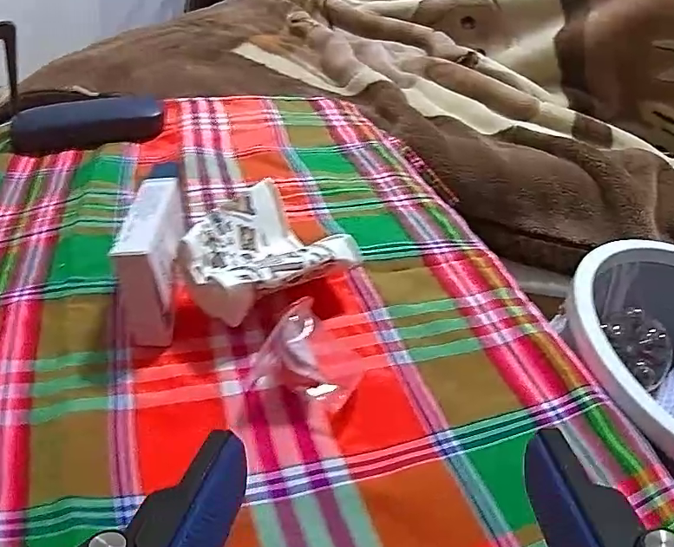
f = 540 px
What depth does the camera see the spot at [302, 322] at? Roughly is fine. Around 23 cm
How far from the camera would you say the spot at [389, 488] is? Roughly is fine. Around 20 cm
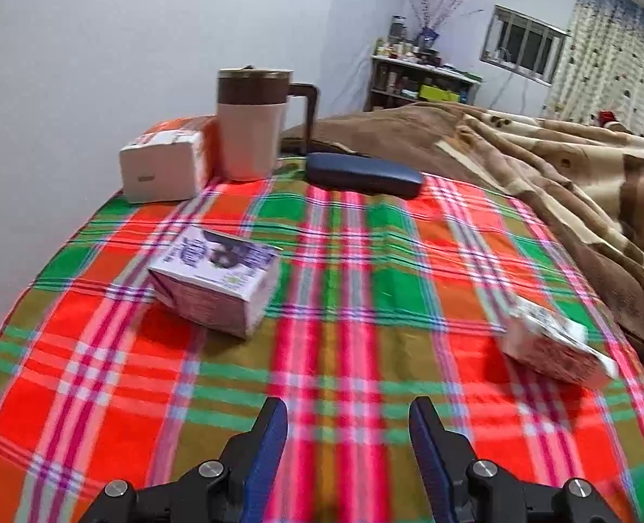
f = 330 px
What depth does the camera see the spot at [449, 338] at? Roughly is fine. Around 21 cm
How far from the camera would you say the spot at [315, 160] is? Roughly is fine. Around 39 cm
